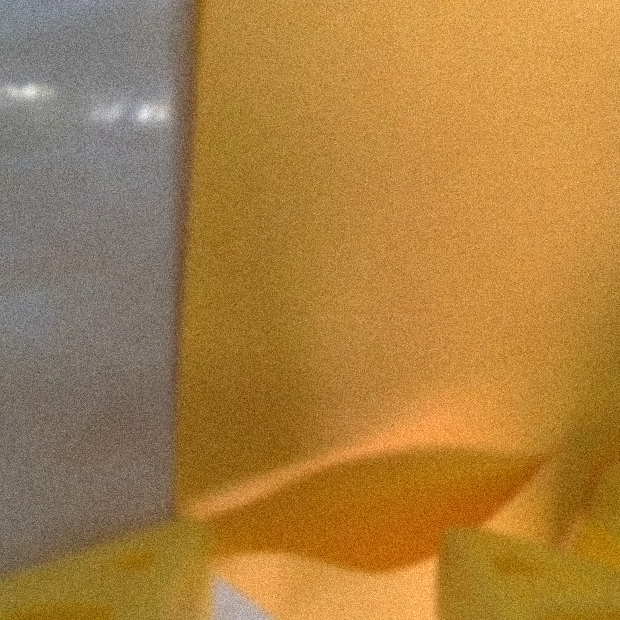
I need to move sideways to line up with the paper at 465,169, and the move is 0.020 metres right.
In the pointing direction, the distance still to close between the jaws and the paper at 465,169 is 0.034 metres.
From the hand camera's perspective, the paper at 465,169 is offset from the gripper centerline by 0.041 metres up.
